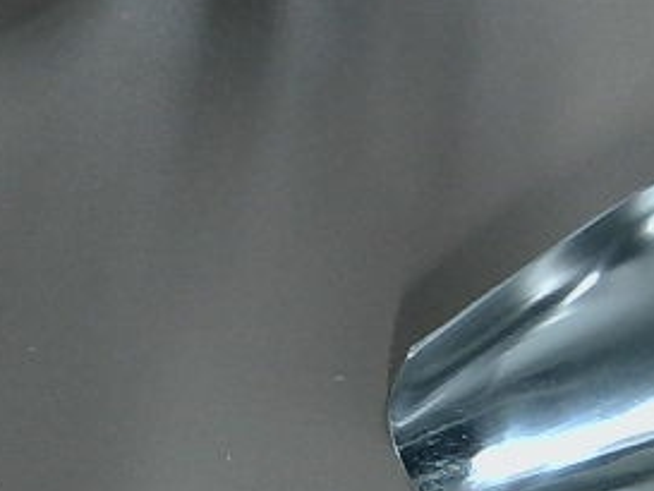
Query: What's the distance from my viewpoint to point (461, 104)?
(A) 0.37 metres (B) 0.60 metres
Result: (A) 0.37 metres
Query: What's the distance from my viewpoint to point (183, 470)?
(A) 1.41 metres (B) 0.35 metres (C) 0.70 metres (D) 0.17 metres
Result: (B) 0.35 metres
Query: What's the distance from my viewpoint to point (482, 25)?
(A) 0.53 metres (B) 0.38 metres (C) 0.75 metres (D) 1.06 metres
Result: (B) 0.38 metres
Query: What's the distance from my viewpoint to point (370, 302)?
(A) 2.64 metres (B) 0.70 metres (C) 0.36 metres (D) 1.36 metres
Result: (C) 0.36 metres
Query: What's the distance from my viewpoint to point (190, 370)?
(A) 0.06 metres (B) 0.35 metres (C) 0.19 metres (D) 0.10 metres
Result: (B) 0.35 metres
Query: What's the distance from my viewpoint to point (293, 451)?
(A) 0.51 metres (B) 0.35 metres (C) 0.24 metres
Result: (B) 0.35 metres
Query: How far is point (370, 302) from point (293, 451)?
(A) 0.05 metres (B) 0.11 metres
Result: (A) 0.05 metres
